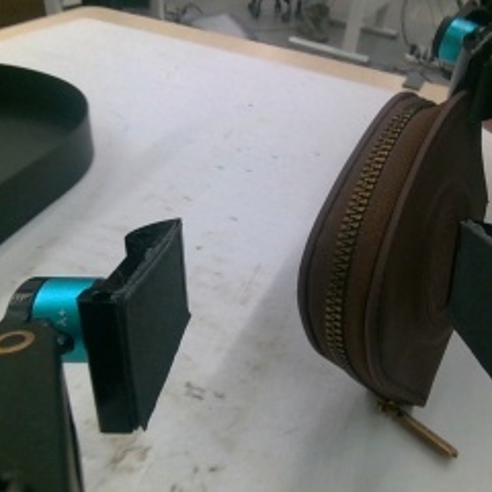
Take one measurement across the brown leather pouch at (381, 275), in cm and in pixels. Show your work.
Actual size ~ 9.0 cm
Edge pixels: (354, 375), (430, 103)
Apparent size = sqrt((430 - 354)**2 + (375 - 103)**2) = 282 px
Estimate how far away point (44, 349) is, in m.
0.064
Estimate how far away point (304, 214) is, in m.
0.268
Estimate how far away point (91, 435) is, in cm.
15.1
